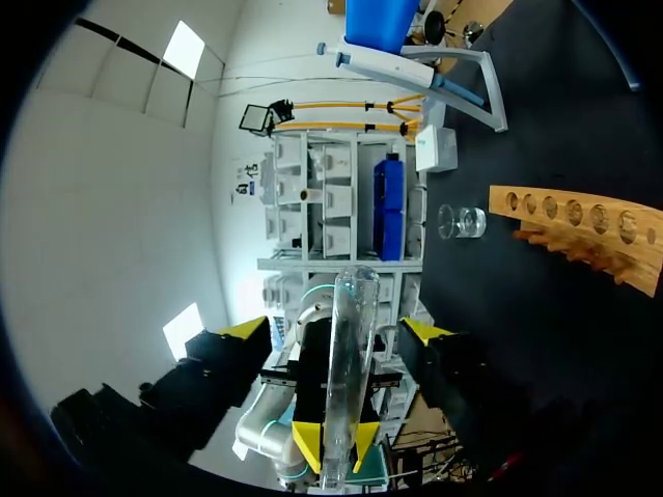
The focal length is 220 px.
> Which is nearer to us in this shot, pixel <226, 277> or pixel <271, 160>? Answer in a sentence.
The nearer one is pixel <271, 160>.
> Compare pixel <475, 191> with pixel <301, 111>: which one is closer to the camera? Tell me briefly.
pixel <475, 191>
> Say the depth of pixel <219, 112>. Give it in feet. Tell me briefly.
Roughly 6.9 ft from the viewpoint.
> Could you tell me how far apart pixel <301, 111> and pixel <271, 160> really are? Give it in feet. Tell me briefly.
Just about 2.1 ft.
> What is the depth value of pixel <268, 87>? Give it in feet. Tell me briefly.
About 6.5 ft.
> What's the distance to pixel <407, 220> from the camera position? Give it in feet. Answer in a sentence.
That's 6.6 ft.
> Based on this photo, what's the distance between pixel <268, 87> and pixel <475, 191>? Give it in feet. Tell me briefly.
~8.6 ft
